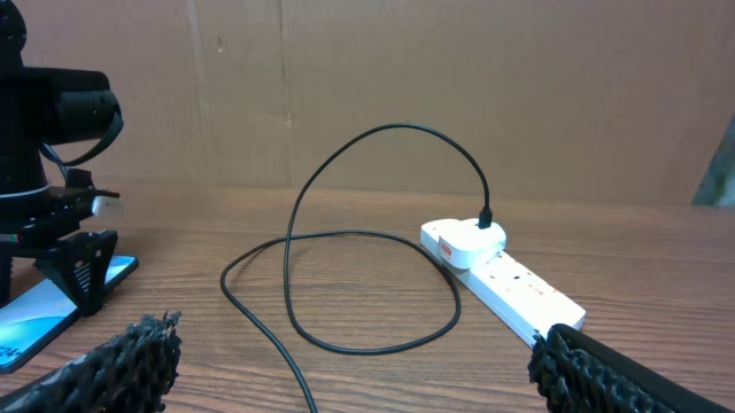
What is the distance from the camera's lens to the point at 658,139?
560mm

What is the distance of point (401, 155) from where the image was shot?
61.0 centimetres

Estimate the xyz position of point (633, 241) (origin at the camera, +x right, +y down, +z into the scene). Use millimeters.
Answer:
(360, 48, 493)

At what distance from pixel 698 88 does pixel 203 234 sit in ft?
2.369

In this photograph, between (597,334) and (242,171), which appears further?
(242,171)

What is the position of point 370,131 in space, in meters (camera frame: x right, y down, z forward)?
(0.010, -0.113, 0.569)

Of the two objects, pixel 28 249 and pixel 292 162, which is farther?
pixel 292 162

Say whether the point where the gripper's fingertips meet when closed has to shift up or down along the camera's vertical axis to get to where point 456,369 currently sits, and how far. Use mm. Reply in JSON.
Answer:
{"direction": "down", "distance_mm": 101}

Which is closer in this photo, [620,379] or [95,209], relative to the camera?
[620,379]

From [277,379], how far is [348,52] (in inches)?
17.70

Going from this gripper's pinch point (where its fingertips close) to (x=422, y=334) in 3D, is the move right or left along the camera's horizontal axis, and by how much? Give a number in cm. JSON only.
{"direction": "right", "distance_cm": 5.3}

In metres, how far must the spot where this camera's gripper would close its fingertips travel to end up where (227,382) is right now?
0.250

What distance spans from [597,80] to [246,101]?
1.742ft

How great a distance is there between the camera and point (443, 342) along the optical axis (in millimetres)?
333

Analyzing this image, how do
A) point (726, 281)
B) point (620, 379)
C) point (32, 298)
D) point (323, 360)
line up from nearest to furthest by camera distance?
point (620, 379) → point (323, 360) → point (32, 298) → point (726, 281)

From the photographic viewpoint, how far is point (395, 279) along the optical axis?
41.6cm

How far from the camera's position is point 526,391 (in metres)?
0.288

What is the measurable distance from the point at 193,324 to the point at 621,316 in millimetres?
417

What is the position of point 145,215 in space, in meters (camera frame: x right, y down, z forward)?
(-0.324, 0.014, 0.548)

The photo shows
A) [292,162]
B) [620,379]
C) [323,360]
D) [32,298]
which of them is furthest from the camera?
[292,162]

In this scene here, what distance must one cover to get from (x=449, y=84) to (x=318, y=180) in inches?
10.31

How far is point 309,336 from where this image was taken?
1.100 ft

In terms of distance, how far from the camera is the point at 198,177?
2.162 ft

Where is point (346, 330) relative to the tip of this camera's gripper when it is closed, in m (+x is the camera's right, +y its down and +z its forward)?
(-0.016, 0.082, 0.250)

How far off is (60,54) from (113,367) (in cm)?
73.4

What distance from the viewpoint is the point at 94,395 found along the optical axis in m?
0.066

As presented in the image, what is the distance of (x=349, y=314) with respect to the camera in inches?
14.33
